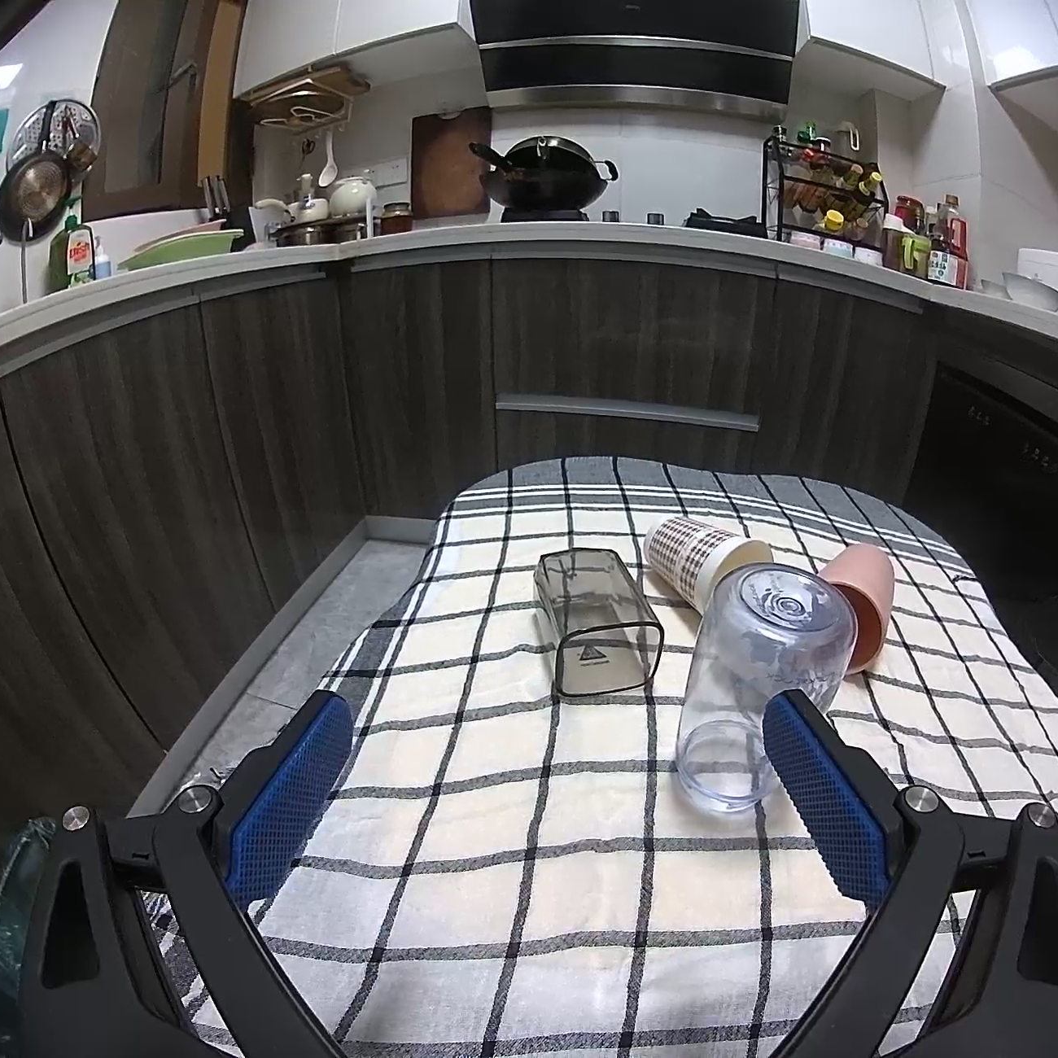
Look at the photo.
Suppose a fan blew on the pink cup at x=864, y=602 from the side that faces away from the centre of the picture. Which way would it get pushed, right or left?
Left

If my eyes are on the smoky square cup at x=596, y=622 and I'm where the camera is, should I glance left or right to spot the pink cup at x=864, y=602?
Right

